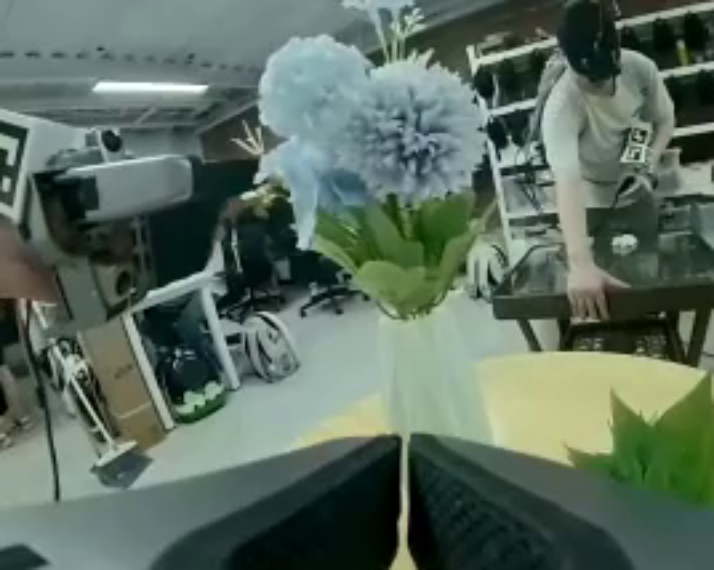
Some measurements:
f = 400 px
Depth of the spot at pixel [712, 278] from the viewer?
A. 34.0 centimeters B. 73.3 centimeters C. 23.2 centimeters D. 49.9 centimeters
B
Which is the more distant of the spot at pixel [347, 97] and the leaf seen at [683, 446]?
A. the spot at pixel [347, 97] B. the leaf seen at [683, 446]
B
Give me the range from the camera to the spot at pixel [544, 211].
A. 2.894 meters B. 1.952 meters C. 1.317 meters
A
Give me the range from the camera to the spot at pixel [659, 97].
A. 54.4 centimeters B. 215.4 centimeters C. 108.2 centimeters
C
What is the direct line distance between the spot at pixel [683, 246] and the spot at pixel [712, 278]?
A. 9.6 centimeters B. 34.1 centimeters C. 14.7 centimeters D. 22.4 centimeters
B
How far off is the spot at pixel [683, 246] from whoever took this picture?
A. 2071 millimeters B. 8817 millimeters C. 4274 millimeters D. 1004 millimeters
D
